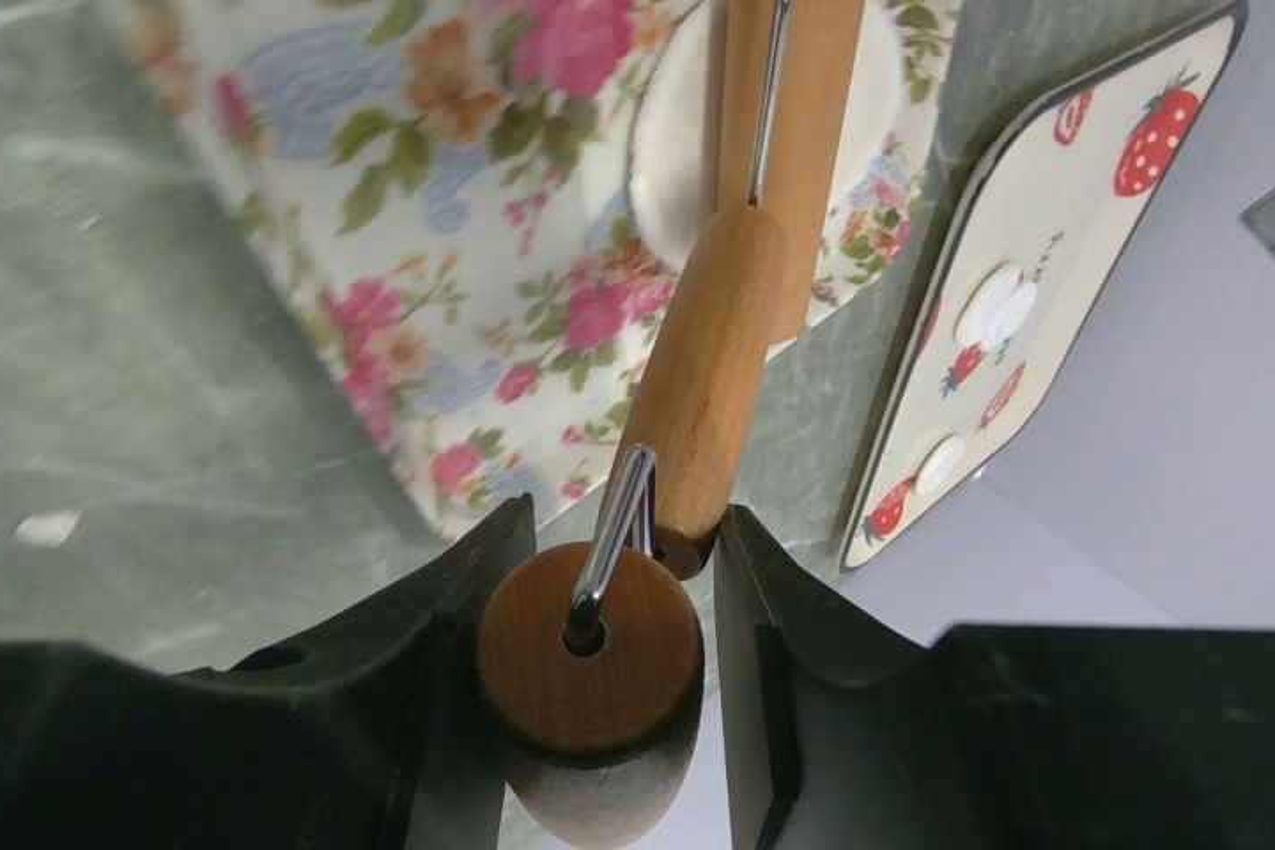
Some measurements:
1. In standard image coordinates, where y grows downward, which of the wooden handle at <700, 381> or the white dough at <670, 193> has the smaller y value? Format: JSON
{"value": "the white dough"}
2. Which half of the frame is the worse place to drop a tool that must not touch the part of the floral tray at <404, 128>, right or left? Format: JSON
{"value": "left"}
3. Were the photo printed and hung upside down on a wall, which of the wooden handle at <700, 381> or the white dough at <670, 193> would be seen nearer the ceiling? Format: JSON
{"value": "the wooden handle"}
4. Would a gripper starting at the left edge of the image have more or less risk of hitting the floral tray at <404, 128> than one at the right edge? Format: JSON
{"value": "more"}
